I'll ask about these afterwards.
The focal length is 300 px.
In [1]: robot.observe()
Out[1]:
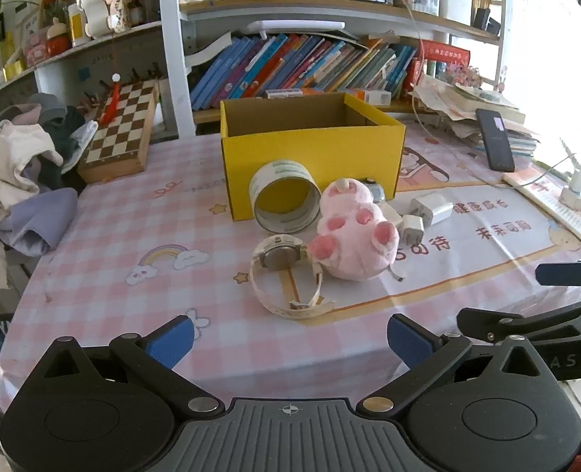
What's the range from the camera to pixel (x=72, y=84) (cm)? 68.1
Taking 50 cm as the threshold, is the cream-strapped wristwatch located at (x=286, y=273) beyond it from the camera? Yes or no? No
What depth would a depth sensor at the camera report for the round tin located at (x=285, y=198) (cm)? 38.8
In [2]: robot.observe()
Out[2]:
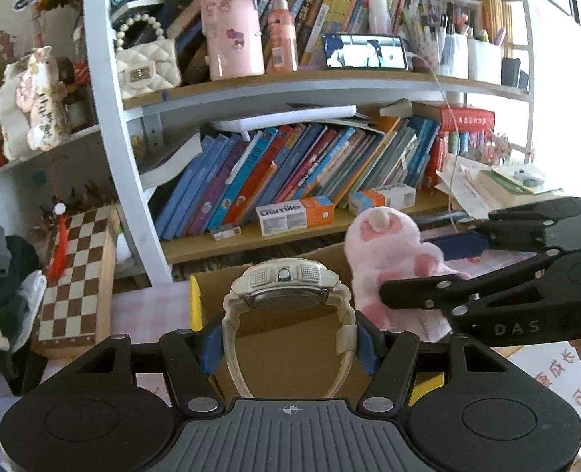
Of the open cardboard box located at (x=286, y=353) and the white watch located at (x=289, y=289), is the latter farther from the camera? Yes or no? No
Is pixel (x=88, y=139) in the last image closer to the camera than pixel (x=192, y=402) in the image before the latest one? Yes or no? No
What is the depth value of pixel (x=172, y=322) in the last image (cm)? 42.7
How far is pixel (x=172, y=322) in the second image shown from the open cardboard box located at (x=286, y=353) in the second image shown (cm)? 19.4
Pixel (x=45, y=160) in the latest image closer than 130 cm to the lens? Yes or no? Yes
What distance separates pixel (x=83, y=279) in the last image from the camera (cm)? 38.9
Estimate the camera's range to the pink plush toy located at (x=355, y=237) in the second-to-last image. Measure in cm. 27.2
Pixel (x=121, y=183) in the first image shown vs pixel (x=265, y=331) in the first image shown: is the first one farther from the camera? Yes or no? Yes
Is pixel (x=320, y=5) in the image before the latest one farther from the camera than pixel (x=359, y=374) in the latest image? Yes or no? Yes
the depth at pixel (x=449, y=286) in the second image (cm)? 12.8
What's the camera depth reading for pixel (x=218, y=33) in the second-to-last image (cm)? 73.9
